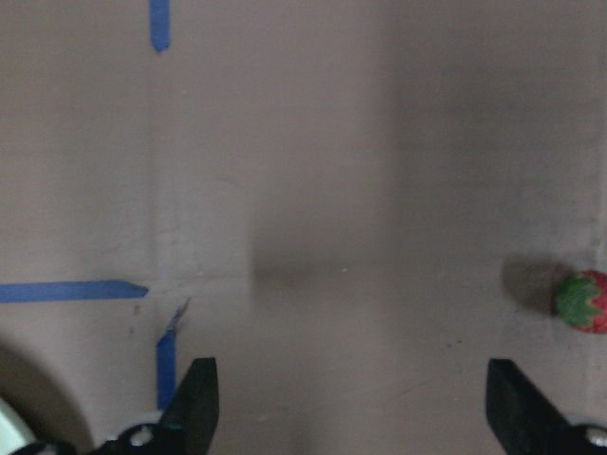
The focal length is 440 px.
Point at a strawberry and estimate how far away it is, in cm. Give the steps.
Location: (580, 298)
Opposite edges: (580, 272), (580, 329)
Size in the image = 329 - 272 = 57 px
Real size ≈ 3.1 cm
Distance from the camera = focal length · real size / size in the image = 440 · 3.1 / 57 = 23.9 cm
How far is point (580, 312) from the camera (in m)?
0.240
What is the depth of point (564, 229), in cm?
24.2
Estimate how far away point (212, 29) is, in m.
0.219
